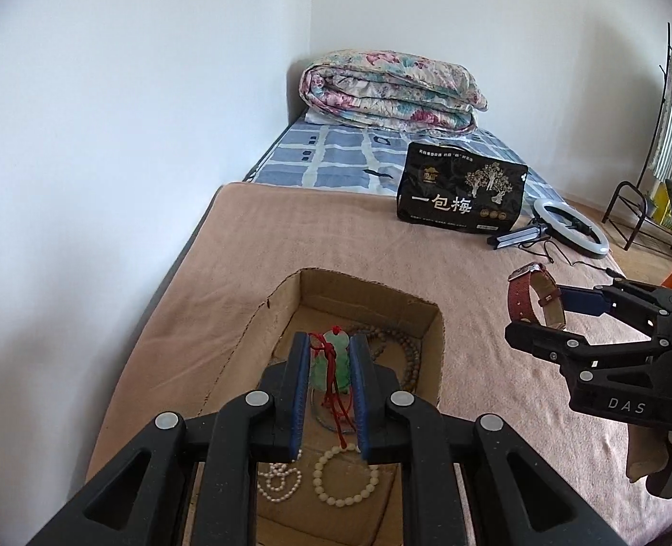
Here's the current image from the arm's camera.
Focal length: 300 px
Compare the spot at column 143, row 331 with the spot at column 384, row 431: which one is closer to the camera?
Answer:
the spot at column 384, row 431
nearer the camera? the spot at column 238, row 71 or the spot at column 244, row 422
Answer:
the spot at column 244, row 422
Which is at a greater distance from the camera, the spot at column 277, row 96 or the spot at column 380, row 198?
Answer:
the spot at column 277, row 96
Could you estimate how far the spot at column 255, row 413 is from the camera?
Answer:
6.9 cm
